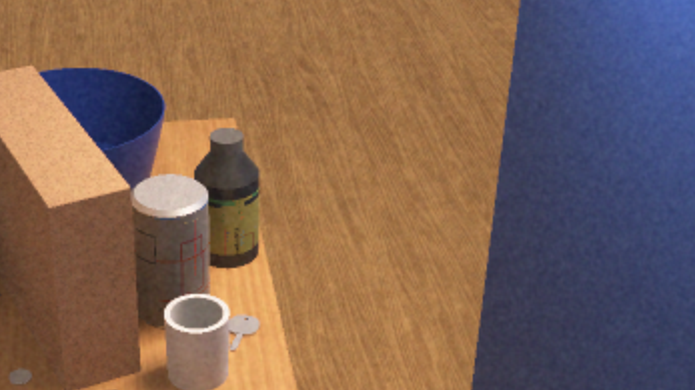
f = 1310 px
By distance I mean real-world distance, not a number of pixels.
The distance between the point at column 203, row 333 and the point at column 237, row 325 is 108 millimetres.
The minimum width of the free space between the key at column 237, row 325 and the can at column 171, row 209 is 21 millimetres.
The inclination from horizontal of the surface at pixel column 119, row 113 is 76 degrees.
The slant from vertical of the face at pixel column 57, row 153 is 90 degrees.
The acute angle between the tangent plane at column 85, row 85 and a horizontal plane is 79 degrees.
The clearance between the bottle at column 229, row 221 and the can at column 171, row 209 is 42 millimetres.
